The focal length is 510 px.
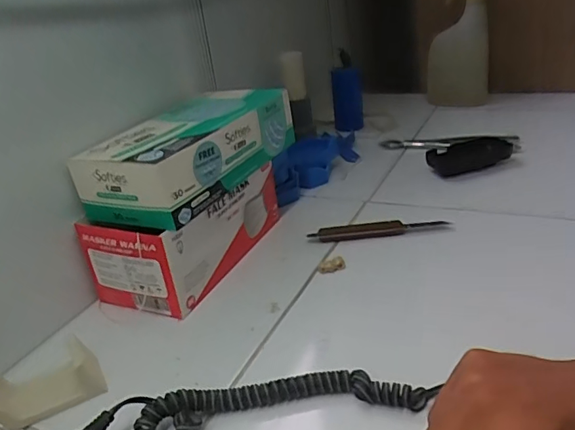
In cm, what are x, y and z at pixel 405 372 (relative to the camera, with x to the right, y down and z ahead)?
(14.8, 19.8, 63.5)

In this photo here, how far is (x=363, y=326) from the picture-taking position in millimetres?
610

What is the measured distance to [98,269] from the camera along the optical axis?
0.468 m

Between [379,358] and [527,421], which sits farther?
[379,358]

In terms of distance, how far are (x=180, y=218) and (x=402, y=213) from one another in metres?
0.289

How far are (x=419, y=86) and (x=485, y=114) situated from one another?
0.444m

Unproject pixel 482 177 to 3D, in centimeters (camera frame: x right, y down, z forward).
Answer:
(24.7, -4.8, 64.1)

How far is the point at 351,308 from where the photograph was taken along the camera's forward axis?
0.594 meters

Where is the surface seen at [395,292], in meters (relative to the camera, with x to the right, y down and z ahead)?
(0.125, 0.090, 0.586)

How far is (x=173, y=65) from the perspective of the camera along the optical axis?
662 millimetres

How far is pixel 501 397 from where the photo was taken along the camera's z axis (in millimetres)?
240

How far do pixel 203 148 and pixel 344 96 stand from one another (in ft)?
1.773

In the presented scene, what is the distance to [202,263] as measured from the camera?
473 millimetres

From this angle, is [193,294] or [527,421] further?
[193,294]

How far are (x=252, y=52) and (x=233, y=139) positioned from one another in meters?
0.598

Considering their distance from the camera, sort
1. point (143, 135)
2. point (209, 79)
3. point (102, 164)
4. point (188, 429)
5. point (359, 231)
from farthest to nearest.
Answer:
point (209, 79)
point (359, 231)
point (143, 135)
point (102, 164)
point (188, 429)

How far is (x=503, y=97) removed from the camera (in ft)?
2.985

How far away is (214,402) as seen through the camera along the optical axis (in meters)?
0.348

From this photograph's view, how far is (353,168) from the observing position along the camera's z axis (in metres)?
0.714

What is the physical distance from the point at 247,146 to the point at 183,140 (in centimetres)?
7.1

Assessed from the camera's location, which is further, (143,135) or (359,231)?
(359,231)

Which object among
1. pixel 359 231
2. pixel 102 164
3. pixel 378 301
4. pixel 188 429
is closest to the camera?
pixel 188 429

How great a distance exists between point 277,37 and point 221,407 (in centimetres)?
72.9
